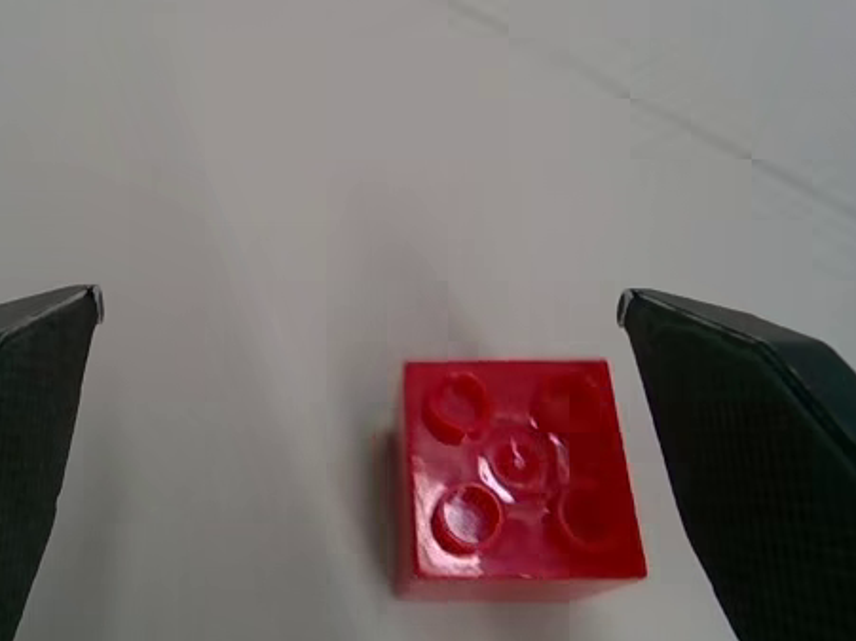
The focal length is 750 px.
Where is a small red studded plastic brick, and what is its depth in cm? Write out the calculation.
Pixel: (521, 478)
Opposite edges: (401, 479), (629, 479)
Size in the image = 629 - 401 = 228 px
Actual size: about 3.2 cm
Distance from the camera = focal length * actual size / size in the image = 750 * 3.2 / 228 = 10.5 cm
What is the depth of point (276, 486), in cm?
13.5
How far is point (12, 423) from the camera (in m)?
0.07
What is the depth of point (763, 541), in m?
0.07
